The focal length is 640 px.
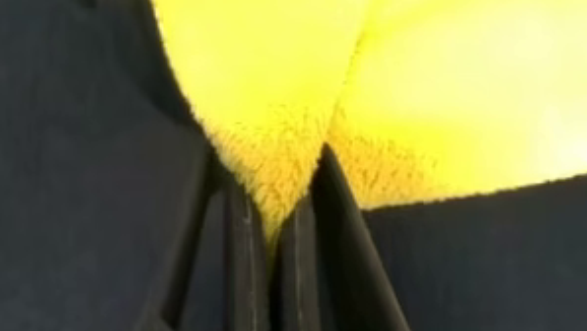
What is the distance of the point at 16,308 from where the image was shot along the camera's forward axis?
0.698 ft

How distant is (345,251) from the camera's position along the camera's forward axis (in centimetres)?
11.3

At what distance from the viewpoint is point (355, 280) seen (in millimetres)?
108

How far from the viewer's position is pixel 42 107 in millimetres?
210

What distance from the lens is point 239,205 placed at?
4.53 inches

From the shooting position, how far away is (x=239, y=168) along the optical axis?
122mm

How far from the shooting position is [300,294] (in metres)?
0.10

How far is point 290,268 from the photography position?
104 millimetres
